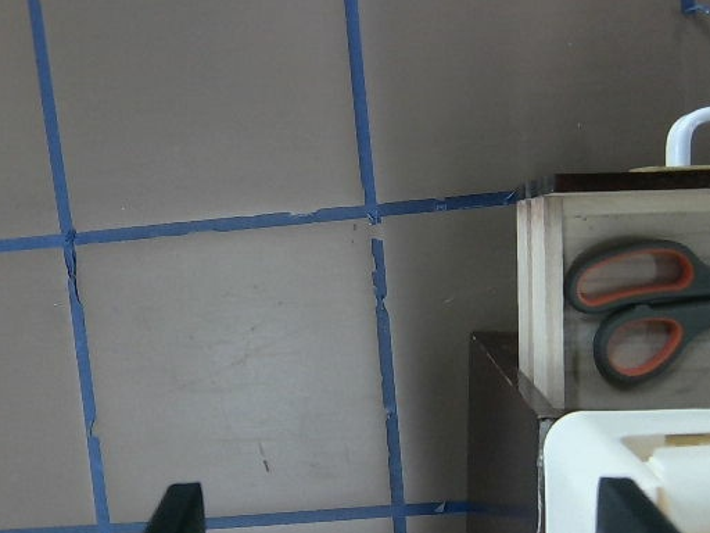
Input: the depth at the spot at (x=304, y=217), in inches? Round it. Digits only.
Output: 20
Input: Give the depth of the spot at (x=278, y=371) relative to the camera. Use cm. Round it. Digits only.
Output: 51
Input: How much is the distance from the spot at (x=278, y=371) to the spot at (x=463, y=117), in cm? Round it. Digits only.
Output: 24
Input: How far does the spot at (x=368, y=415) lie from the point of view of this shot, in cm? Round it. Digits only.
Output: 51
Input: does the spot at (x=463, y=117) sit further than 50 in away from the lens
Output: no
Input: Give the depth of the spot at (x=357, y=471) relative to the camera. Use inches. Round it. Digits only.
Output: 20
